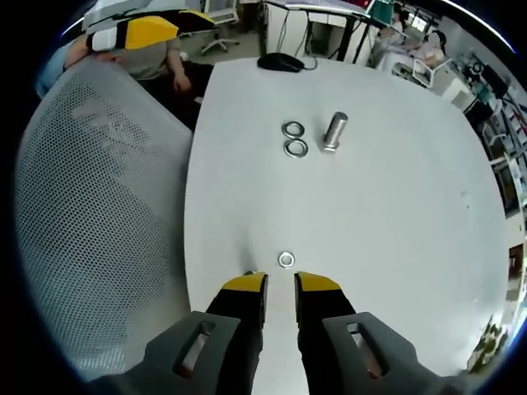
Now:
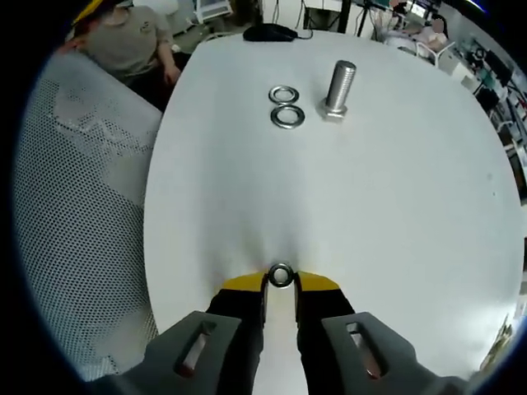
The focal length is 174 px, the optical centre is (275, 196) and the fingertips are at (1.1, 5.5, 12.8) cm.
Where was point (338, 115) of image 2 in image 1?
[332, 149]
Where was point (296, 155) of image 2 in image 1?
[301, 179]
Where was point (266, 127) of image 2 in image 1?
[279, 156]
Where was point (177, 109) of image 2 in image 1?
[206, 132]
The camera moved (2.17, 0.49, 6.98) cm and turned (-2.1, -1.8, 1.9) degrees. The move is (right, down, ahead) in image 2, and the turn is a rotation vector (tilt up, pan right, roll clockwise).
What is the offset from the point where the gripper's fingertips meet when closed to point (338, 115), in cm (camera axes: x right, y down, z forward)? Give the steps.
In image 1: (332, 149)
Lens distortion: too large to triangulate
Estimated depth ≈ 15.7 cm
Right of the camera ≈ 6.5 cm
Down from the camera ≈ -8.3 cm
From the fingertips = (right, down, depth) - fingertips = (6.5, -8.3, 15.7) - (1.1, 5.5, 12.8) = (5.4, -13.8, 2.9) cm
If I closed now, would that point be between the fingertips? no
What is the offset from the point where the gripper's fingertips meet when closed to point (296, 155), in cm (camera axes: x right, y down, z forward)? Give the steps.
In image 1: (301, 179)
Lens distortion: small
Corrected for the turn = (301, 179) rotated by (2.1, 1.8, -1.9) degrees = (306, 171)
Parallax in y = 171 - 155 = 16 px
Pixels from centre = 171 - 196 = -25 px
Depth = (focal length * move down - pixels from centre * move ahead) / parallax = (174 * 0.49 - (-25) * 6.98) / 16 = (85.26 - (-174.5)) / 16 = 259.76 / 16 = 16.2 cm
Right of the camera = (x - centre x) * depth / focal length = (296 - 275) * 16.2 / 174 = 2.0 cm
Down from the camera = (y - centre y) * depth / focal length = (155 - 196) * 16.2 / 174 = -3.8 cm
From the fingertips = (right, down, depth) - fingertips = (2.0, -3.8, 16.2) - (1.1, 5.5, 12.8) = (0.9, -9.3, 3.4) cm
If I closed now, would that point be between the fingertips? no
